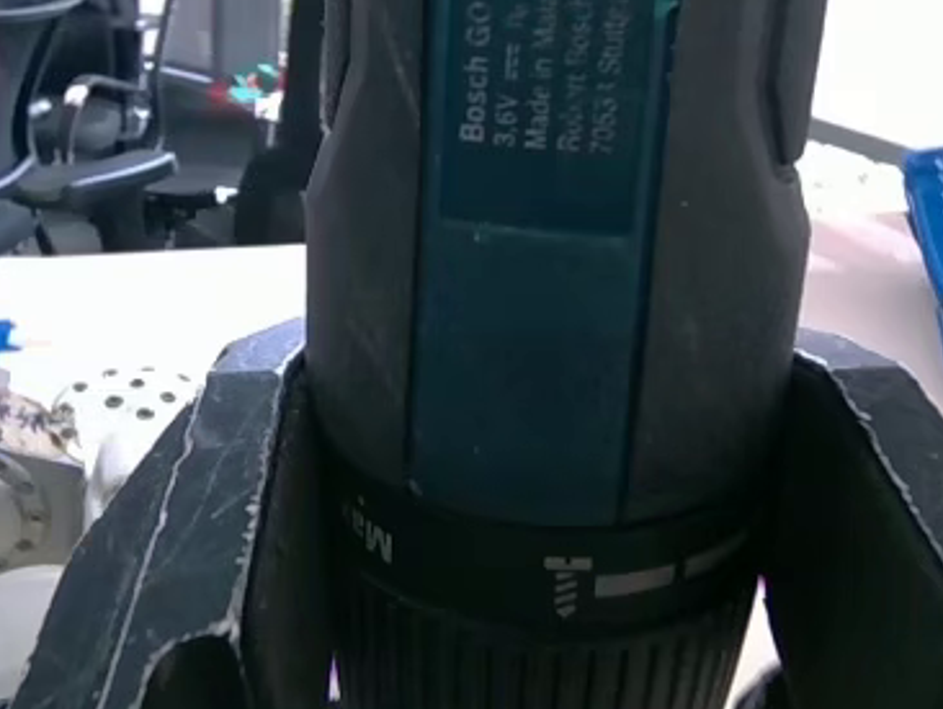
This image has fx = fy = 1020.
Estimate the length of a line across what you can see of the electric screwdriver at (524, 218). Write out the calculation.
Real size ≈ 3.4 cm
Edge pixels: (307, 208), (806, 231)
Apparent size = √((806 - 307)² + (231 - 208)²) = 500 px
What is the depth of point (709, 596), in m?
0.08
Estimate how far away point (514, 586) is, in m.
0.07
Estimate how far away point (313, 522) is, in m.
0.08
